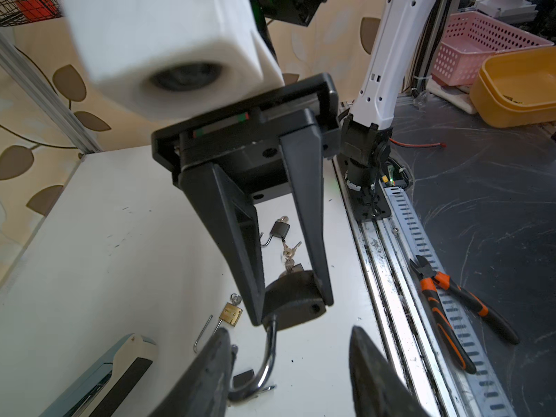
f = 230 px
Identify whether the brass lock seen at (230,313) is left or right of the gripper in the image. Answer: left
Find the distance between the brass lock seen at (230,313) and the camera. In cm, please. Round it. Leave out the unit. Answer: 38
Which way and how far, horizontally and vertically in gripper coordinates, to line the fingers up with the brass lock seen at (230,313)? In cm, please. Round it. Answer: 10 to the left, 22 down
